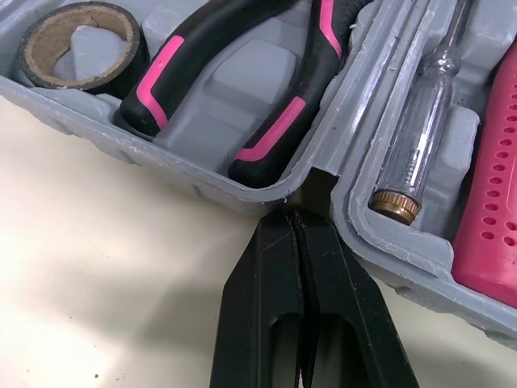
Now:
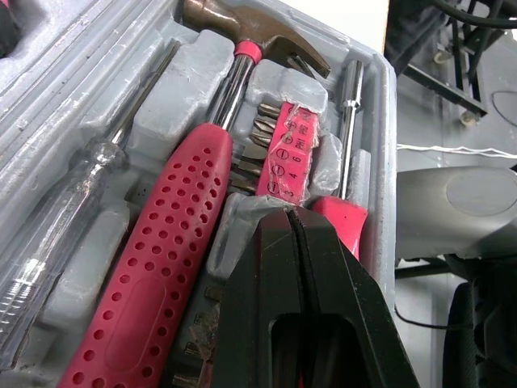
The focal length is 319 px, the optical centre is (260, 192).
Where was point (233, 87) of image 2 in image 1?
out of view
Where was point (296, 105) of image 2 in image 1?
out of view
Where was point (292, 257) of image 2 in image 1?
on the gripper
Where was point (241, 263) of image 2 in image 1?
on the gripper
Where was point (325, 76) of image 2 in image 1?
out of view
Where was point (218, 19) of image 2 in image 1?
out of view
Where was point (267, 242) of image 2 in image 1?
on the gripper
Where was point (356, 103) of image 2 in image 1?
out of view
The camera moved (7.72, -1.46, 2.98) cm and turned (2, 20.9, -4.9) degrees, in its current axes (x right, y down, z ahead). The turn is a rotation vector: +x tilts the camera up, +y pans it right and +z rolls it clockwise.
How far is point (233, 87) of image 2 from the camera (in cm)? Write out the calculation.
Match in image 1: out of view, so can't triangulate
Depth by eye ≈ 12.8 cm
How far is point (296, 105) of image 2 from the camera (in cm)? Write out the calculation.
Match in image 1: out of view, so can't triangulate
Depth by eye ≈ 13.1 cm
